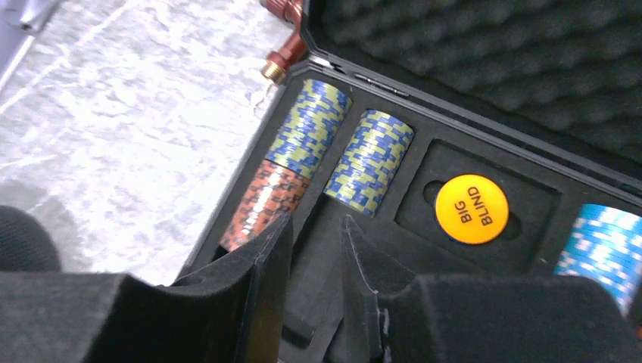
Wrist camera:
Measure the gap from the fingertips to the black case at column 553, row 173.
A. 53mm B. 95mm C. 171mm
C
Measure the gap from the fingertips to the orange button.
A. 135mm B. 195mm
A
